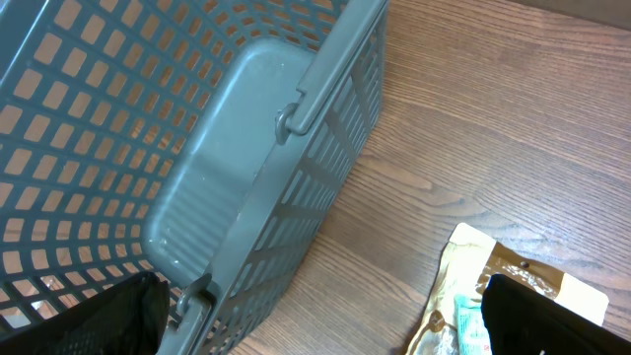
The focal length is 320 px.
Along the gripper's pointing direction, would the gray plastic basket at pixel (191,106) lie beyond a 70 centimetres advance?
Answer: No
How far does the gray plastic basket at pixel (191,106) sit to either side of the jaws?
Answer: Left by 17.2 centimetres
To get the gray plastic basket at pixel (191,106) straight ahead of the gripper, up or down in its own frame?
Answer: Down
